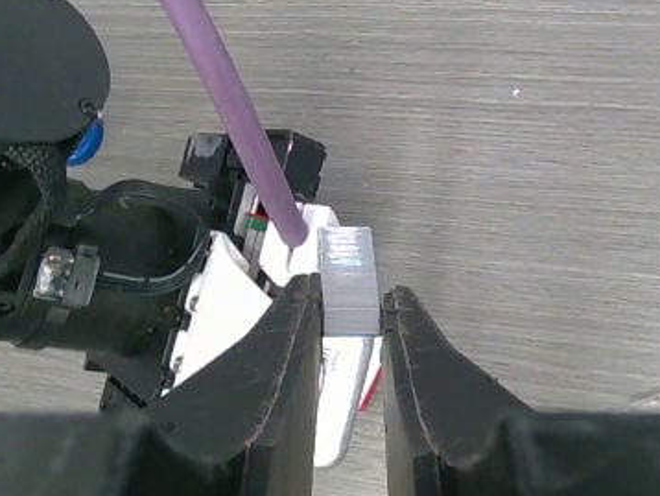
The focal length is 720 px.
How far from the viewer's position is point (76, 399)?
393 millimetres

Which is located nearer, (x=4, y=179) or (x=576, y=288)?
(x=4, y=179)

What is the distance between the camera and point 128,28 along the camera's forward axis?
0.428 m

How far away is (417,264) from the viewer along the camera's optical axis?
362 mm

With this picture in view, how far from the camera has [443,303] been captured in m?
0.356

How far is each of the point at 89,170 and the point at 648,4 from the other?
31.7cm

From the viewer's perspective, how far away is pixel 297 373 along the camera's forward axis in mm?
97

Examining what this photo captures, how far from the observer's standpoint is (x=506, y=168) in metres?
0.360

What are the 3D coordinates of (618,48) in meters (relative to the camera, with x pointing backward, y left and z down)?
(-0.357, -0.147, -0.102)

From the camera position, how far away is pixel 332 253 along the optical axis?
166 mm

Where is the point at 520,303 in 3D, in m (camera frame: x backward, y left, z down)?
(-0.347, -0.092, 0.027)

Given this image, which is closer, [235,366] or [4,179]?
[235,366]

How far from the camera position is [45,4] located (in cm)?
17.9

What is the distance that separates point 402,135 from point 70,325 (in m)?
0.203

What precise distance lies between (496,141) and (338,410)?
8.20 inches

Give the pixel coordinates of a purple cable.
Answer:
[183, 4]

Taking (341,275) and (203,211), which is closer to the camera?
(341,275)

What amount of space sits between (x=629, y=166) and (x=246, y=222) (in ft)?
0.672
